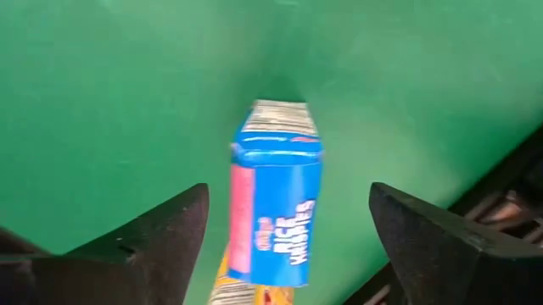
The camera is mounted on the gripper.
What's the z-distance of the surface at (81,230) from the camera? approximately 304 millimetres
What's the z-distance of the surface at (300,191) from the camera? approximately 120 millimetres
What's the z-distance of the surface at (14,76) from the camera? approximately 251 millimetres
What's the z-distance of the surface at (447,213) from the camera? approximately 80 millimetres
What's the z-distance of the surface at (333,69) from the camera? approximately 215 millimetres
